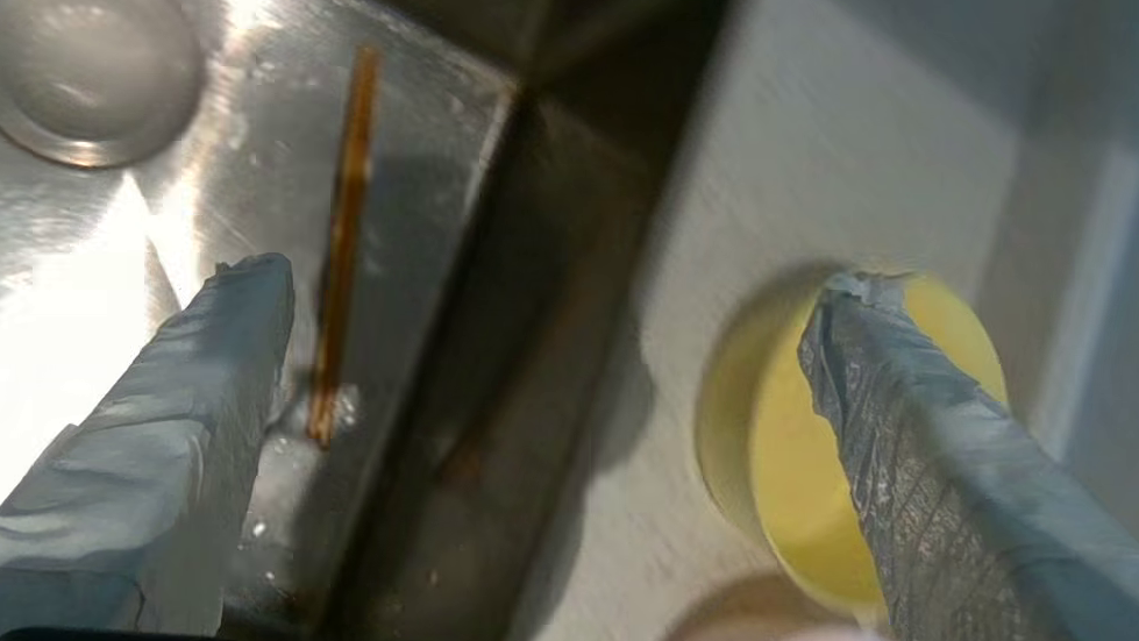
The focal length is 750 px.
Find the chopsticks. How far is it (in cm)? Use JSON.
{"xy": [347, 232], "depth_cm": 46.0}
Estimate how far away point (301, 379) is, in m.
0.450
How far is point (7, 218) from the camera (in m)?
0.402
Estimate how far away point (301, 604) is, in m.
0.447
